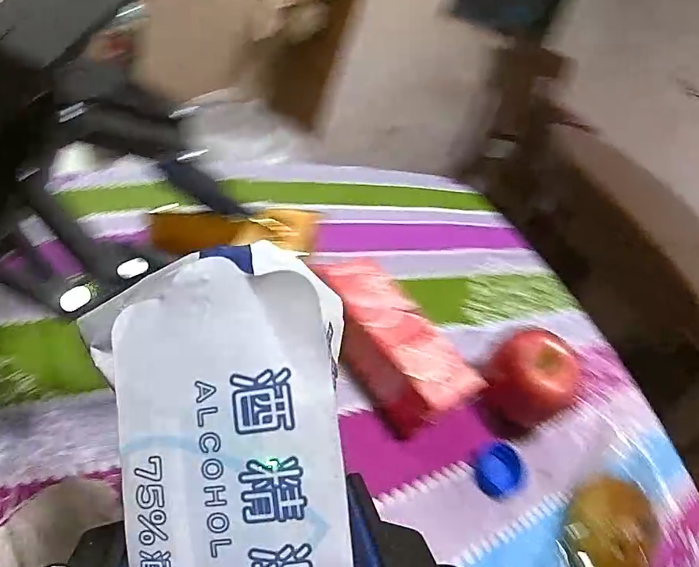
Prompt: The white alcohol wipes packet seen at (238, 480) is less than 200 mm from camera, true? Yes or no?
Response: Yes

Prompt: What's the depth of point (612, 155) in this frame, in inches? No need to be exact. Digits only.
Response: 57

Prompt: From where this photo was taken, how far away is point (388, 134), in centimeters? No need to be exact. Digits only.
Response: 180

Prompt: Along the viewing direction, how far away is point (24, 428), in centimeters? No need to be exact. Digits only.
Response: 23

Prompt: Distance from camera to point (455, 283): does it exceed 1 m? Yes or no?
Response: No

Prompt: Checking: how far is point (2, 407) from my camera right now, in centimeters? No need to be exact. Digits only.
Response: 23

